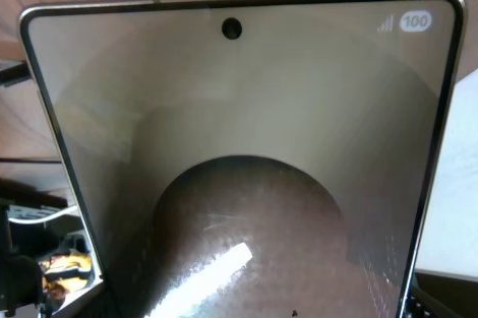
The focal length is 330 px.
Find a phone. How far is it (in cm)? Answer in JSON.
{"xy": [247, 113], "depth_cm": 6.9}
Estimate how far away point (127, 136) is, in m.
0.072
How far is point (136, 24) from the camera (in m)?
0.062
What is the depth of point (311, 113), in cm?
6.8
